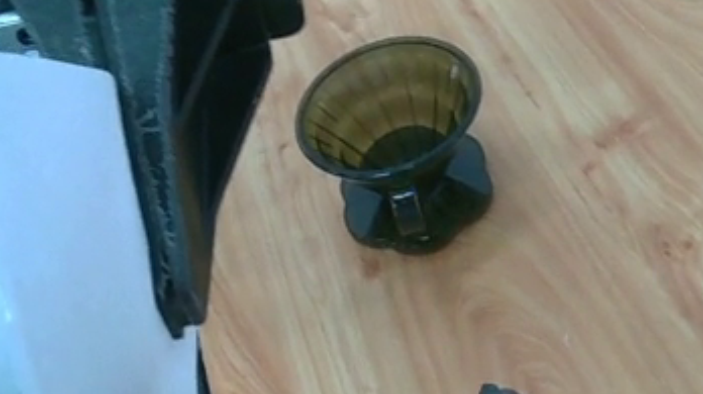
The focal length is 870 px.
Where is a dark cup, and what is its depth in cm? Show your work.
Position in the image: (386, 110)
Edges: (380, 42), (404, 251)
Span in the image = √((404 − 380)² + (251 − 42)²) = 210 px
Actual span ≈ 12.4 cm
Depth = focal length × actual span / span in the image = 870 × 12.4 / 210 = 51.4 cm
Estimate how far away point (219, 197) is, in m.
0.191
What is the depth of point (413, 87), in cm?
51.8
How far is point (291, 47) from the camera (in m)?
0.666
